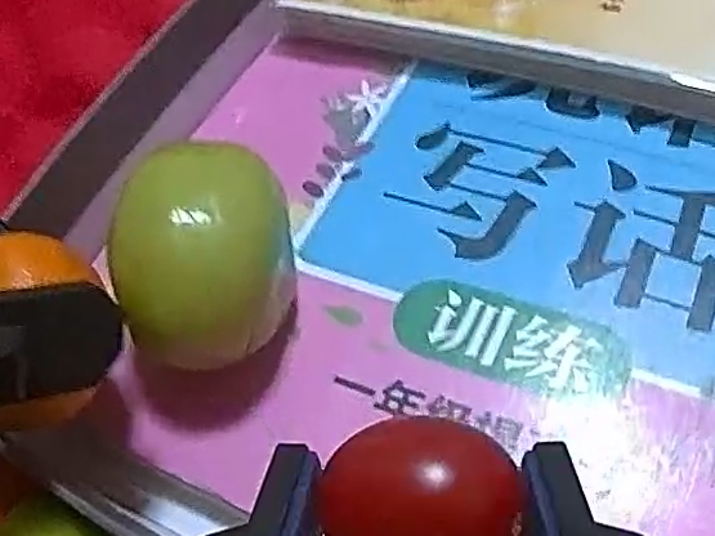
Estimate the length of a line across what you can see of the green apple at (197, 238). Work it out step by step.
Real span: about 4.6 cm
Edge pixels: (185, 142), (214, 367)
Span in the image = sqrt((214 - 185)^2 + (367 - 142)^2) = 227 px
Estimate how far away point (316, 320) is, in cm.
17.2
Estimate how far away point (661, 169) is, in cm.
18.6
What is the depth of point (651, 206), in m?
0.180
